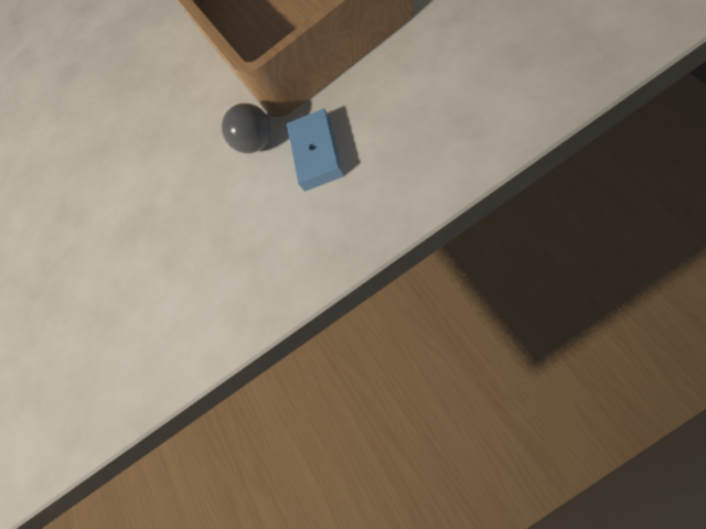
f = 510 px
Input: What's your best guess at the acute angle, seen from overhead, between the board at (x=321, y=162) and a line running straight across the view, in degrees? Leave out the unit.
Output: 78
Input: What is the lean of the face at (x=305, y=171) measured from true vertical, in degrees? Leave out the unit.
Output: 90
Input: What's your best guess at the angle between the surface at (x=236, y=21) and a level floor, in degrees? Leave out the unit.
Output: 0
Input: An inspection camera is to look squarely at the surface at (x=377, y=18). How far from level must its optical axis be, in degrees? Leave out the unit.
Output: 0
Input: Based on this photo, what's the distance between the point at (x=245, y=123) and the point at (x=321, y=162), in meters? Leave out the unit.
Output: 0.068
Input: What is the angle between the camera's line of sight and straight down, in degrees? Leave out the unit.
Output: 30
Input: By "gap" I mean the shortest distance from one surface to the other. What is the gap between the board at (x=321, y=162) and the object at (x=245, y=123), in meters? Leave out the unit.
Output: 0.013
